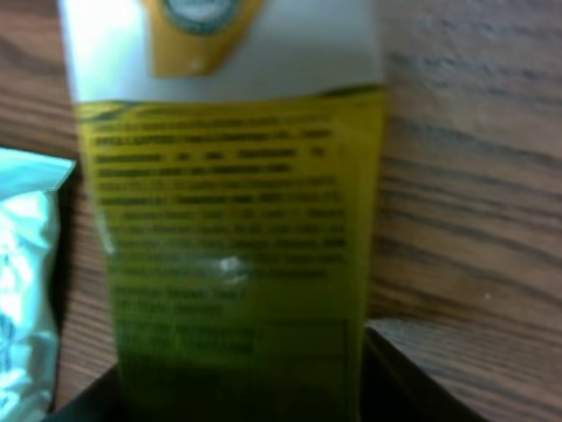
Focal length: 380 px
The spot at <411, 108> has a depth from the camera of 10 cm.
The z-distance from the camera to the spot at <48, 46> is 11 cm.
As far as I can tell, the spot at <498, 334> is 11 cm from the camera.
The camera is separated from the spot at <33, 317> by 11 cm.
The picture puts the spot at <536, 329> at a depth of 10 cm.
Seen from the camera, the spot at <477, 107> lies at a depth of 9 cm.
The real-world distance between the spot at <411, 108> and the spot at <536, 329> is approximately 7 cm.
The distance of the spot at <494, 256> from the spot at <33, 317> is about 13 cm.
